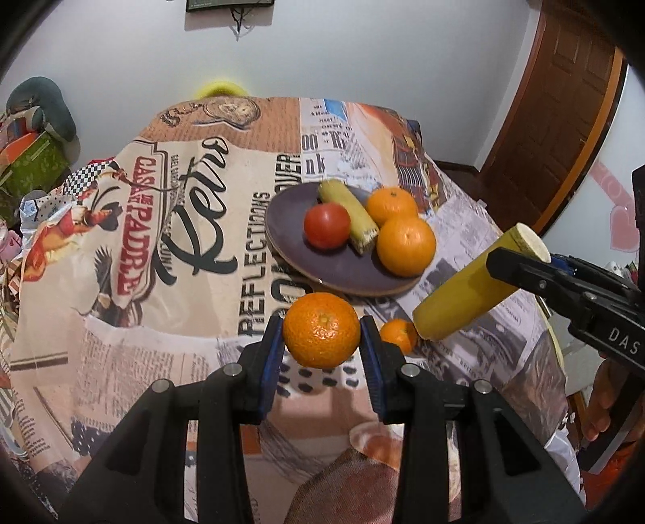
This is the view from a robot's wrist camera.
**Question:** Sorting objects by depth in ascending order, with depth measured from the camera, which comes first, the corn cob or the mandarin near (321, 328)?
**Answer:** the mandarin

**Question:** A laser rangefinder at the camera fires one pulse that strikes both the mandarin near (321, 328) and the tomato near (327, 222). Does the reflection off the mandarin near (321, 328) come back earlier?
**Answer:** yes

**Question:** Suppose the image is rotated 180 degrees. Which of the mandarin near (321, 328) or the tomato near (327, 222) would end up nearer the bottom edge?
**Answer:** the tomato

